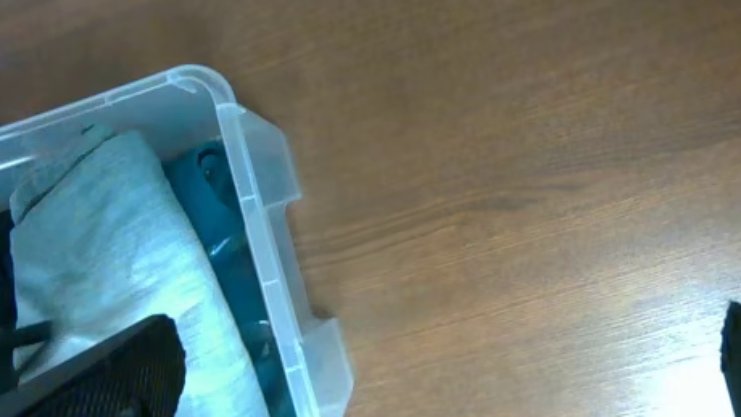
- how far in front of the tool tip is the container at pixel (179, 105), along the approach
A. 0.555 m
B. 0.123 m
C. 0.261 m
D. 0.058 m
- C. 0.261 m
- Which way is the container from the gripper, left or right?
A. right
B. left
- B. left
